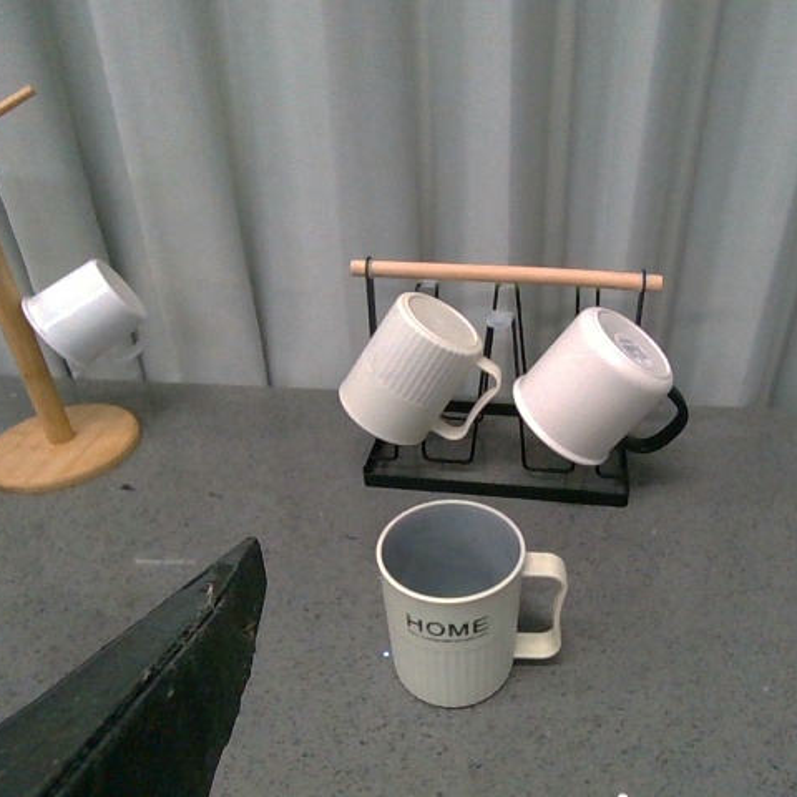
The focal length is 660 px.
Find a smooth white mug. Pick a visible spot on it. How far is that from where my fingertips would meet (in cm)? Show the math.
Where the fingertips would meet: pixel (521, 555), depth ≈ 10.0 cm
Smooth white mug: pixel (603, 374), depth ≈ 46.2 cm
Ahead = object depth − fingertip depth = 46.2 − 10.0 = 36.2 cm
Right of the fingertips ≈ 8.6 cm
Down from the fingertips ≈ -4.5 cm
Distance = √(ahead² + right² + down²) = √(36.2² + 8.6² + (-4.5)²) = 37.5 cm
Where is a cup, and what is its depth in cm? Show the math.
Position in the image: (455, 560)
Opposite edges: (460, 500), (492, 693)
Size in pixels = √((492 − 460)² + (693 − 500)²) = 196 px
Actual size ≈ 11.5 cm
Distance from the camera = focal length × actual size / size in pixels = 660 × 11.5 / 196 = 38.7 cm
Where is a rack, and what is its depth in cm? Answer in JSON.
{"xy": [498, 460], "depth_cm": 59.8}
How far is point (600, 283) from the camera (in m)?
0.514
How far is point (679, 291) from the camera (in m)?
0.672
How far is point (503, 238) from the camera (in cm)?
62.2
